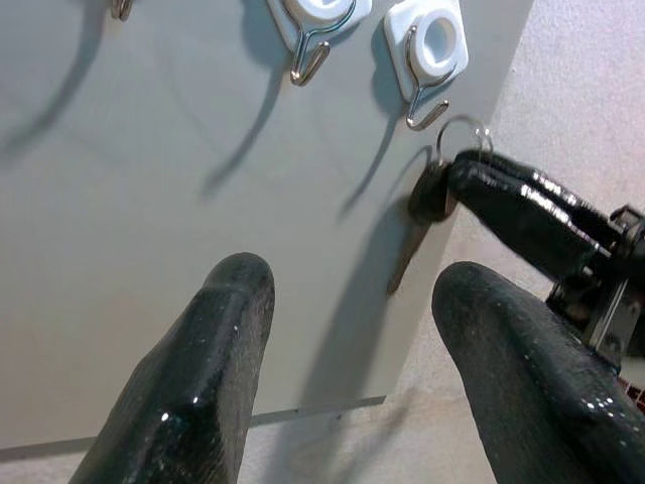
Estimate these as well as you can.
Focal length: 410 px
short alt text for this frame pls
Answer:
Robot gripper holding a key near wall hooks
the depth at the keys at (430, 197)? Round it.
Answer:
The keys at (430, 197) sits about 20 cm away.
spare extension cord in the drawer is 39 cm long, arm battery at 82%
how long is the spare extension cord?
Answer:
39 cm
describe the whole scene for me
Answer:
A pale grey panel has white mounts with metal wire hooks along the top of the view. A black gripper on the right holds a key on a ring just below one of the hooks, and two more dark fingers reach in from the bottom edge. Shadows fall across the panel, and a pale speckled surface shows beyond its edge.
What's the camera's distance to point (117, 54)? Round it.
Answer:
It's 12 cm away.
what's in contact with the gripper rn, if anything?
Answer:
The black gripper at the right is holding a key with a dark head on a thin metal ring.
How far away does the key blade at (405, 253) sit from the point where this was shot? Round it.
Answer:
22 cm or so.
